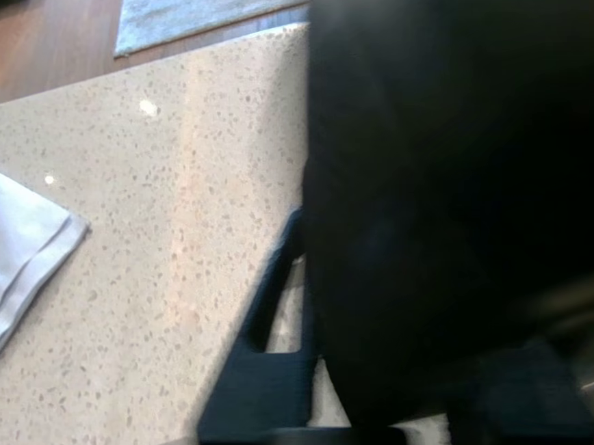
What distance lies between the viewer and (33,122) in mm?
334

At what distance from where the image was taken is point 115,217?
0.896 feet

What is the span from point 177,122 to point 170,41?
1670mm

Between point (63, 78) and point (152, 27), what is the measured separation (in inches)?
17.00

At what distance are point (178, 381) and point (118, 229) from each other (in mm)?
102

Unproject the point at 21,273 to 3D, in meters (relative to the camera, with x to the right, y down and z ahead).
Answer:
(-0.162, 0.030, 0.268)

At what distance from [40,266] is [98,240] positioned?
0.117ft

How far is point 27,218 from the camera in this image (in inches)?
11.21

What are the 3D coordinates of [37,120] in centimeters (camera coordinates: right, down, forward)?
(-18.9, -7.4, 33.3)

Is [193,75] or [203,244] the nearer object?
[203,244]

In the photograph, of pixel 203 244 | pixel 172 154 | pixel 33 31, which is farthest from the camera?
pixel 33 31

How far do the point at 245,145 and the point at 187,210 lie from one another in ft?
0.168

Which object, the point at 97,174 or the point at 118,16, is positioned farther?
the point at 118,16

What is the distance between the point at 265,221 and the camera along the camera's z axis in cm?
24.0

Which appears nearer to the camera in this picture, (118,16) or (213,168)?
(213,168)

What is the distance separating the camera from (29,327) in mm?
259

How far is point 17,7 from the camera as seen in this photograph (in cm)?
226.7

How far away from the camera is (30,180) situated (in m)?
0.306

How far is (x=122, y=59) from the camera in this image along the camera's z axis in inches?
72.14

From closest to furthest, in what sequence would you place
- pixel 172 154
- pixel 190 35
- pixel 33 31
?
pixel 172 154 < pixel 190 35 < pixel 33 31

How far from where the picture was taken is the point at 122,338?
0.237 meters

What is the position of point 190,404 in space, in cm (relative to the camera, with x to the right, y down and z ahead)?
(-5.1, 8.7, 21.1)

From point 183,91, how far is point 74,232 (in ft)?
0.376
